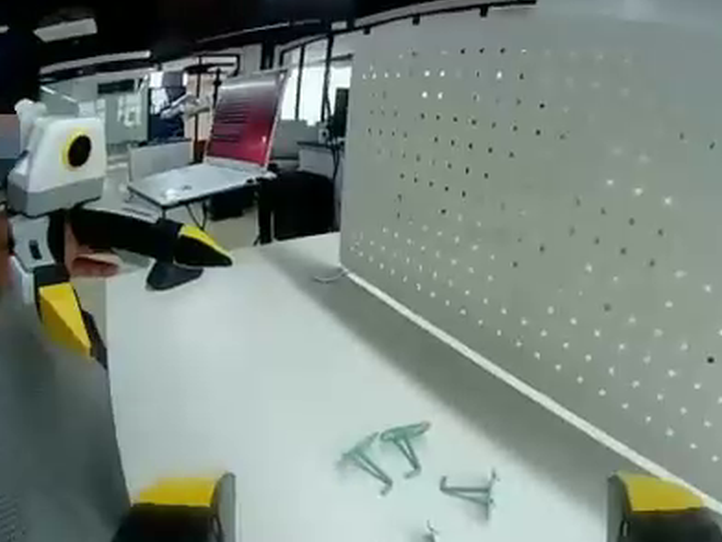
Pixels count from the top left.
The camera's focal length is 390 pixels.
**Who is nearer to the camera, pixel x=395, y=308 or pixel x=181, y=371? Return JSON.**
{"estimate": "pixel x=181, y=371"}

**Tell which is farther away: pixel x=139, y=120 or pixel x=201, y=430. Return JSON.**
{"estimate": "pixel x=139, y=120"}

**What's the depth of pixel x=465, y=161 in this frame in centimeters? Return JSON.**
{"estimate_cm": 38.3}

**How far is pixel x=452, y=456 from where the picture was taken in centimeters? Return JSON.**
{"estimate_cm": 29.4}

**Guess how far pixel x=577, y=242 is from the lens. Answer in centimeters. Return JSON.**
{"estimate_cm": 29.5}

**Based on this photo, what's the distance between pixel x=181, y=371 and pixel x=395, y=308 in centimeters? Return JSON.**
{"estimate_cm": 29.2}

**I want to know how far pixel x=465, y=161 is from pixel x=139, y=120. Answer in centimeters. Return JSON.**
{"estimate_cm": 614.7}

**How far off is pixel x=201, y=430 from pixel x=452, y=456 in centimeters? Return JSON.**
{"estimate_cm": 22.2}

